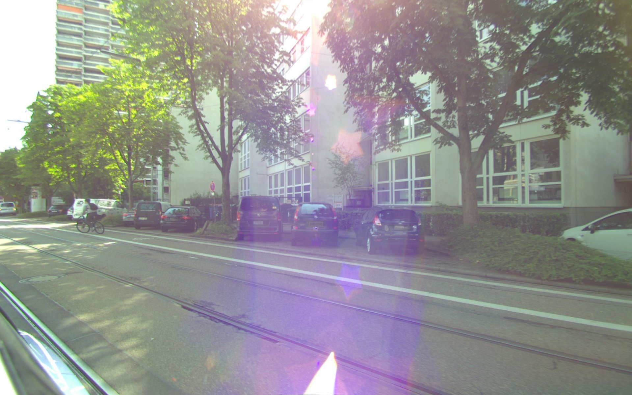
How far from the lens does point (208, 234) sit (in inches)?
587

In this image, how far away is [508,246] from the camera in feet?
26.9

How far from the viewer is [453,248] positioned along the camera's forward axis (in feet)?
33.1

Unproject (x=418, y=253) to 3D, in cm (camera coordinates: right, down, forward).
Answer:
(318, 165, 977)

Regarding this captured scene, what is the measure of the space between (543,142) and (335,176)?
39.7ft

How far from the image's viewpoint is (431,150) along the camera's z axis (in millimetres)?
17646

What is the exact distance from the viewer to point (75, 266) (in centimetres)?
803

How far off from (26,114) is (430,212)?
1544 inches

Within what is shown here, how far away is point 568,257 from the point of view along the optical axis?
22.0 ft

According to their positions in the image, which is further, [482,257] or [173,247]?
[173,247]

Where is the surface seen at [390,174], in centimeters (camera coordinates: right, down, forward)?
(552, -146, 2280)

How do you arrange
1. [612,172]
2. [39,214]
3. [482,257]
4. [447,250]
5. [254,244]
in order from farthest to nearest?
[39,214] → [612,172] → [254,244] → [447,250] → [482,257]

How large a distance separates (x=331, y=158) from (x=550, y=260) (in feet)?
56.4

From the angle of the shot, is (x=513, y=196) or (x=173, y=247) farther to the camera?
(x=513, y=196)

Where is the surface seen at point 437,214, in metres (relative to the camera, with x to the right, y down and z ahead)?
(5.81, 0.79, 15.02)

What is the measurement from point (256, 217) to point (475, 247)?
25.9ft

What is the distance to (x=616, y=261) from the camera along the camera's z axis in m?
6.24

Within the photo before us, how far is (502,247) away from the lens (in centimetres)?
828

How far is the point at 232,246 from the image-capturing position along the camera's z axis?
12160mm

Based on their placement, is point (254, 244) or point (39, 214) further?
point (39, 214)

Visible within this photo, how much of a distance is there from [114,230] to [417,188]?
18.4 m

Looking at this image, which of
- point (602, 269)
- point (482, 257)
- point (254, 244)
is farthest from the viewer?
point (254, 244)

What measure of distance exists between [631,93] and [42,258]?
1581 cm
